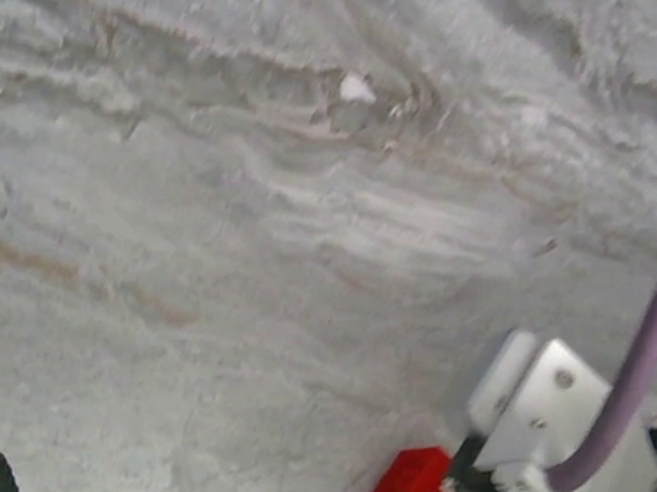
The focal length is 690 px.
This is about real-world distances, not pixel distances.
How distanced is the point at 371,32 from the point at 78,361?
0.813ft

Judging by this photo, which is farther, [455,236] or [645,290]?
[645,290]

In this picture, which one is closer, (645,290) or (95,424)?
(95,424)

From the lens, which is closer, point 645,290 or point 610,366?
point 610,366

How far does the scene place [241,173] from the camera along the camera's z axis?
33.8 centimetres

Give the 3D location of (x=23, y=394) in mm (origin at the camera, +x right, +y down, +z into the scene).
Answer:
(-117, 57, 266)

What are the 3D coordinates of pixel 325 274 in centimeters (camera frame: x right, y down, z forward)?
(-0.1, 1.4, 34.1)

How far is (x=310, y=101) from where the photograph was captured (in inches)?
14.54

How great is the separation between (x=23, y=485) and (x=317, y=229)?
17.1cm

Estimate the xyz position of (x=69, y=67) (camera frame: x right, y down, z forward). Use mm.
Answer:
(-118, -81, 314)

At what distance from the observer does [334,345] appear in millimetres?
332

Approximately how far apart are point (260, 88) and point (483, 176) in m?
0.143

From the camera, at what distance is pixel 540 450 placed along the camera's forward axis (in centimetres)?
20.2

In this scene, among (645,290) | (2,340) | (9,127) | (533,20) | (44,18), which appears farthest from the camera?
(533,20)

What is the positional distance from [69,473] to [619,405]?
200 mm

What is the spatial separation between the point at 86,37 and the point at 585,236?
1.020 ft

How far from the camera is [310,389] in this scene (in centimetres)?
31.9

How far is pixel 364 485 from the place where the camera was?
317 millimetres

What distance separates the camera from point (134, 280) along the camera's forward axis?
0.979 ft

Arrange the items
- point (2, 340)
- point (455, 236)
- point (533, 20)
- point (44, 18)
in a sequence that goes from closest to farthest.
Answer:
point (2, 340) < point (44, 18) < point (455, 236) < point (533, 20)

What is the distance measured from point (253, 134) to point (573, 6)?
11.61 inches

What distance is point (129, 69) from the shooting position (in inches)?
12.88

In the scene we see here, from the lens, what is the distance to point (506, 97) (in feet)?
1.444
